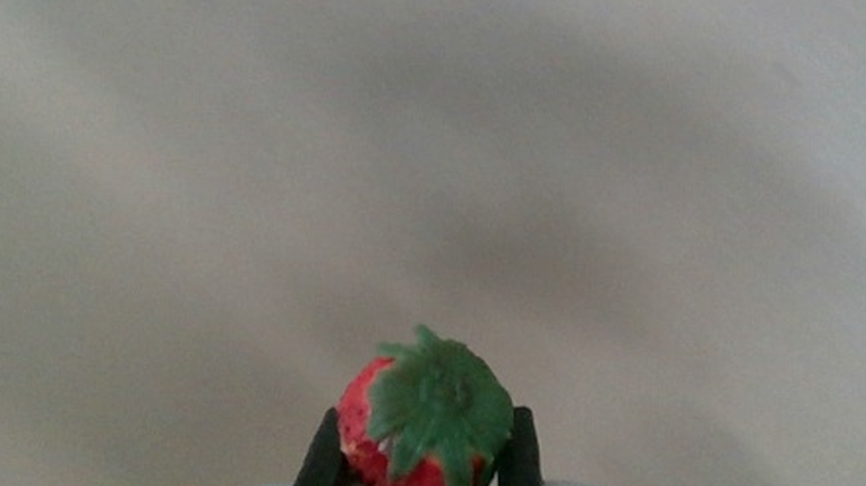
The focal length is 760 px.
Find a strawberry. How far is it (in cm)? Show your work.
Pixel: (420, 425)
Edge pixels: (362, 370), (488, 482)
Size in the image = sqrt((488 - 362)^2 + (482 - 370)^2) = 169 px
True size: about 3.2 cm
Depth = focal length * true size / size in the image = 760 * 3.2 / 169 = 14.4 cm
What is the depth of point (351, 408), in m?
0.146
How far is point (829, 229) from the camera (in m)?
0.202
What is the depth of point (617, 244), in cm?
22.3
